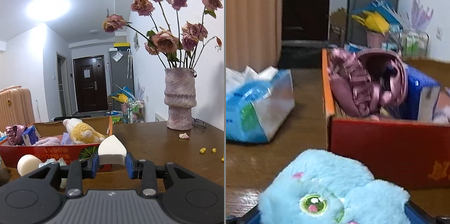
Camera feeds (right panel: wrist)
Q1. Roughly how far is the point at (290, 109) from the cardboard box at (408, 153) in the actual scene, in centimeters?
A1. 18.8 centimeters

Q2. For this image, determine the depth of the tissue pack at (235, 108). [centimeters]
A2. 26.5 centimeters

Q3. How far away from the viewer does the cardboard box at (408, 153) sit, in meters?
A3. 0.197 meters

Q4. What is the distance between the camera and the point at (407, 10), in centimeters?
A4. 243.6 centimeters

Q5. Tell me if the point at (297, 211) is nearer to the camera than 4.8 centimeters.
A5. No

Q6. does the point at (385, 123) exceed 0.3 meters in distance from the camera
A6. No

